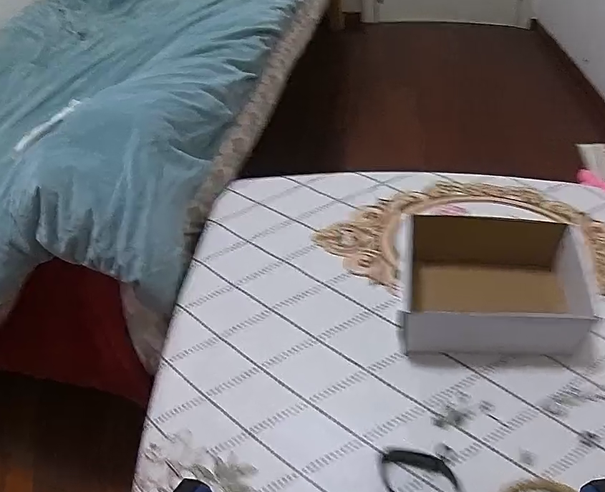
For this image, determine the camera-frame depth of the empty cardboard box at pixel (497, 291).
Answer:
17.2 in
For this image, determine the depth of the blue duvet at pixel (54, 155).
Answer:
19.1 in
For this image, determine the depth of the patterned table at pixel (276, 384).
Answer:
16.3 in
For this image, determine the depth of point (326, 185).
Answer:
23.7 in
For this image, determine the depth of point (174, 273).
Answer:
20.4 in
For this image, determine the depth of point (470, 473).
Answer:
12.5 in
